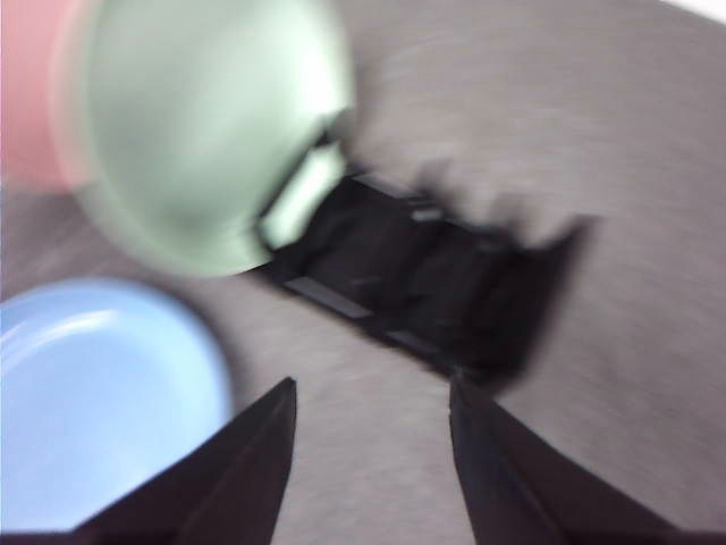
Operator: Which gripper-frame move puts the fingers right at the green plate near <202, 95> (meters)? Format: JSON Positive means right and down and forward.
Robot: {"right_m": -0.109, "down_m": -0.058, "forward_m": 0.244}
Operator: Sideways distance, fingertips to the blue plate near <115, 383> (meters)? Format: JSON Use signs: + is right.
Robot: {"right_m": -0.171}
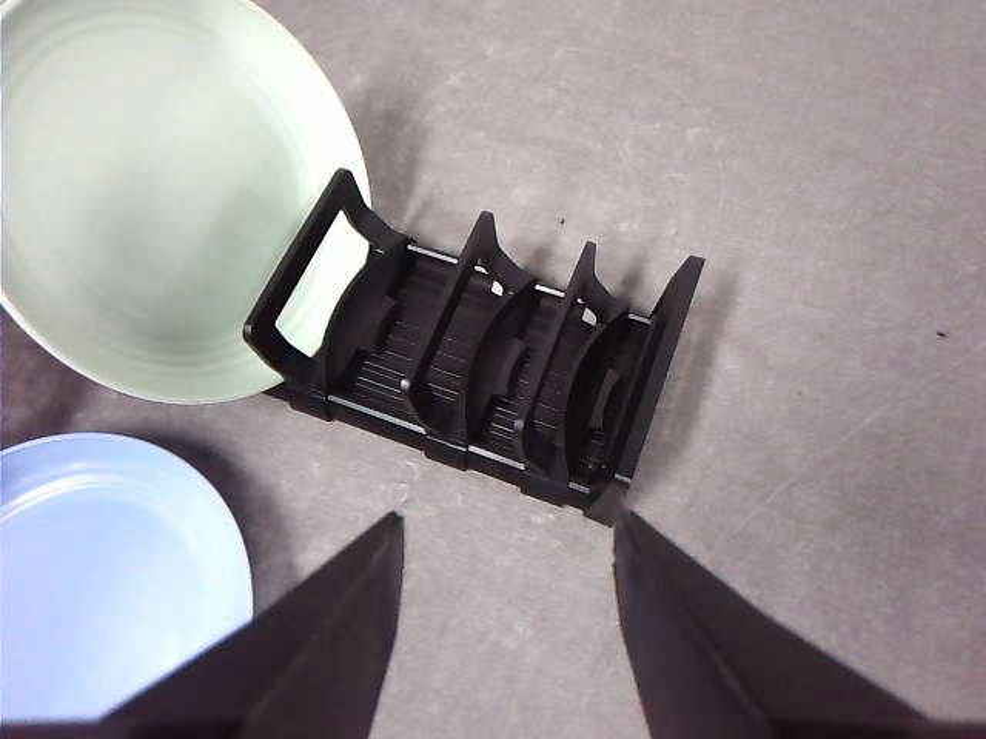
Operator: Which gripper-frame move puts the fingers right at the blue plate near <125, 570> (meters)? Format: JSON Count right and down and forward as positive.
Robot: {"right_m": -0.191, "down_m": 0.149, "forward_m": 0.186}
